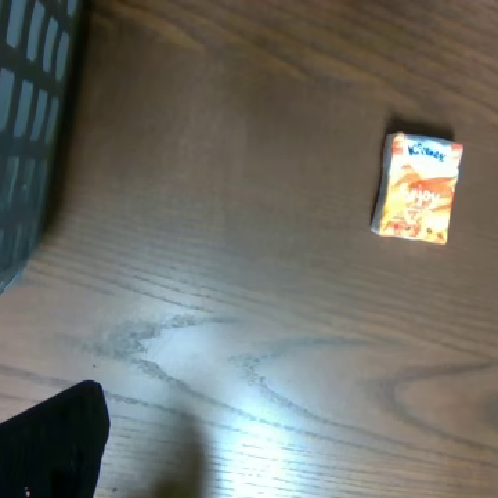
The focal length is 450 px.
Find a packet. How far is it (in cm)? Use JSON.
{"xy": [422, 158], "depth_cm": 30.9}
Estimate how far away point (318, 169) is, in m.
0.329
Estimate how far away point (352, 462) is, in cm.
36.2
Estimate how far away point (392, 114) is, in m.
0.333
